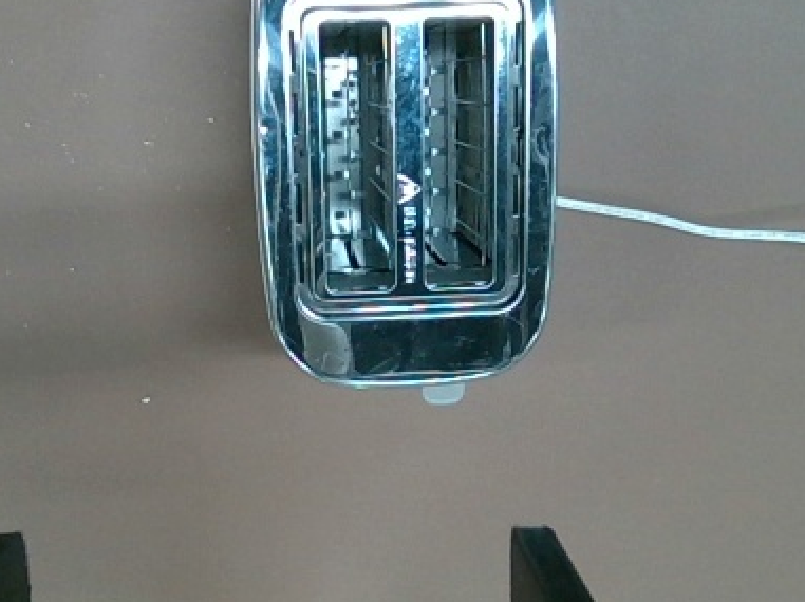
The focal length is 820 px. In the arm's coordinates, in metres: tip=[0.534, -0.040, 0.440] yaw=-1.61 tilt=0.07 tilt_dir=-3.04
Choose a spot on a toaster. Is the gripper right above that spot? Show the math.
Toaster: pixel (406, 144)
Spot straight below the gripper: (292, 268)
Gap right in the image ≈ 0.059 m
Gap up in the image ≈ 0.062 m
Image right, in the arm's axes = (cos(yaw), sin(yaw)) = (cos(-1.61), sin(-1.61)) = (-0.039, -0.999)
Image up, in the arm's axes = (-sin(yaw), cos(yaw)) = (0.999, -0.039)
Move = gap right × image right + gap up × image up = 0.059 × (-0.039, -0.999) + 0.062 × (0.999, -0.039) = (0.060, -0.061) m
Target = tip + move = (0.534, -0.040) + (0.060, -0.061) = (0.594, -0.101) m
Length of the move = √(0.060² + (-0.061)²) = 0.086 m
Lined up (within 0.02 m)? 0.086 ≥ 0.02, so no
